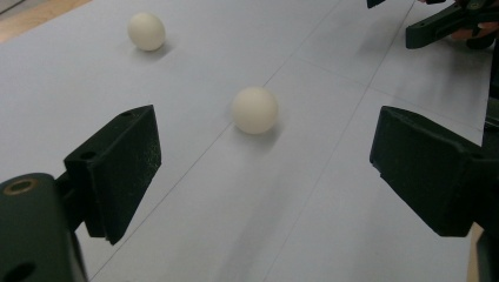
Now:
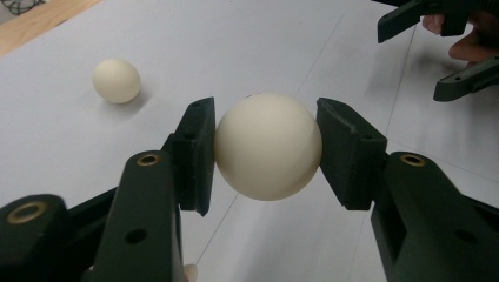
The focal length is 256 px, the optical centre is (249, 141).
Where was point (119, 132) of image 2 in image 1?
[146, 72]
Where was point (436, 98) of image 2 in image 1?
[407, 45]
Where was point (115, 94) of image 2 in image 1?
[145, 41]
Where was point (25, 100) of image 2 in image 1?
[74, 48]
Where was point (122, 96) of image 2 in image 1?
[150, 44]
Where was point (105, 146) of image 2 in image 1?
[134, 81]
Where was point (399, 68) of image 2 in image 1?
[391, 36]
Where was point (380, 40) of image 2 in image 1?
[369, 7]
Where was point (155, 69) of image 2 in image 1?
[178, 30]
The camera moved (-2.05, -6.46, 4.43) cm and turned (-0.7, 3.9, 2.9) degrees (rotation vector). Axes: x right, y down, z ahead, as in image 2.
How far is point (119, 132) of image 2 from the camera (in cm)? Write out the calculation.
Match in image 1: (146, 72)
Lens distortion: small
Without the rotation = (146, 72) rotated by (0.7, -3.9, -2.9) degrees = (121, 72)
Shift in y = 72 - 132 = -60 px
Pixels from centre = 72 - 141 = -69 px
Depth = (focal length * move down - pixels from centre * move ahead) / shift = (256 * (-6.46) - (-69) * 4.43) / (-60) = (-1653.76 - (-305.67)) / (-60) = -1348.09 / (-60) = 22.5 cm
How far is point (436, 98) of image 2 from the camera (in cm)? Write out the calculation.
Match in image 1: (407, 45)
Lens distortion: small
Without the rotation = (407, 45) rotated by (0.7, -3.9, -2.9) degrees = (380, 38)
Shift in y = 38 - 98 = -60 px
Pixels from centre = 38 - 141 = -103 px
Depth = (focal length * move down - pixels from centre * move ahead) / shift = (256 * (-6.46) - (-103) * 4.43) / (-60) = (-1653.76 - (-456.29)) / (-60) = -1197.47 / (-60) = 20.0 cm
